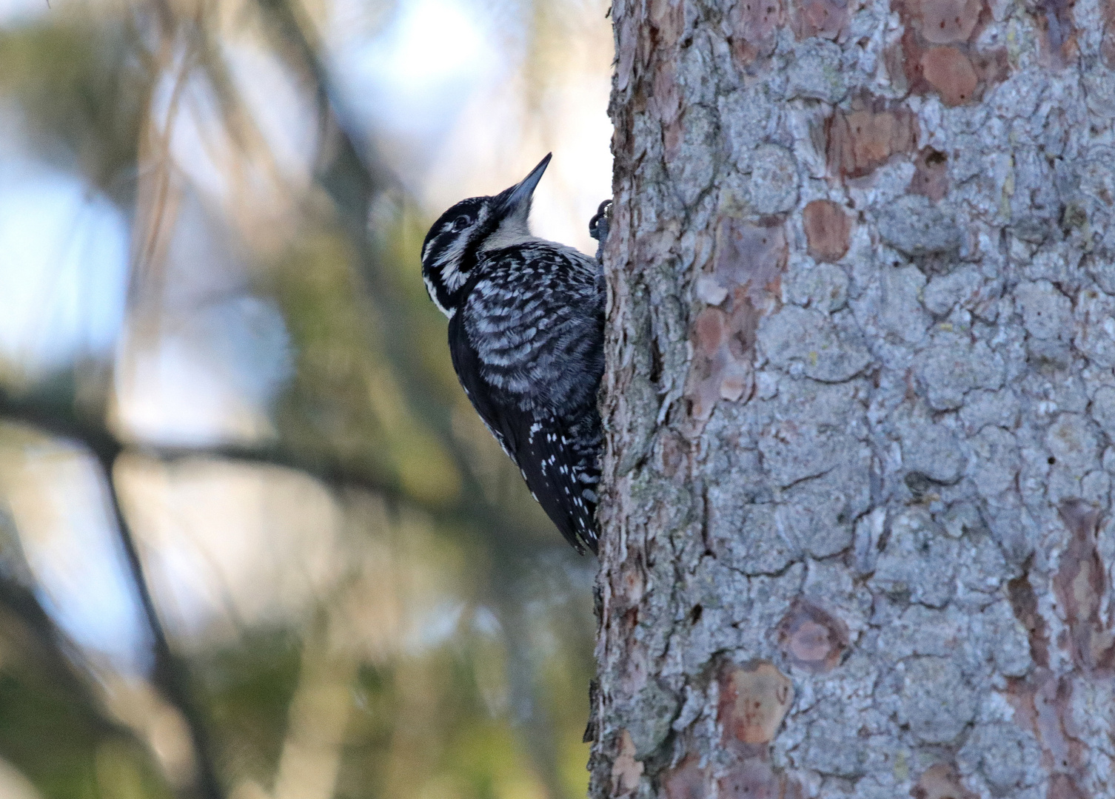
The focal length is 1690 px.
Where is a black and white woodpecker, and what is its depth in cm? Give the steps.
Location: (526, 342)
Edge pixels: (485, 198), (586, 546)
Size in the image = √((586 - 485)² + (546 - 198)²) = 362 px
True size ≈ 14.0 cm
Depth = focal length · true size / size in the image = 1690 · 14.0 / 362 = 65.4 cm
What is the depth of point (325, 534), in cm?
70.5
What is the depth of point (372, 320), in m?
0.719
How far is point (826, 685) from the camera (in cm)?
41.3
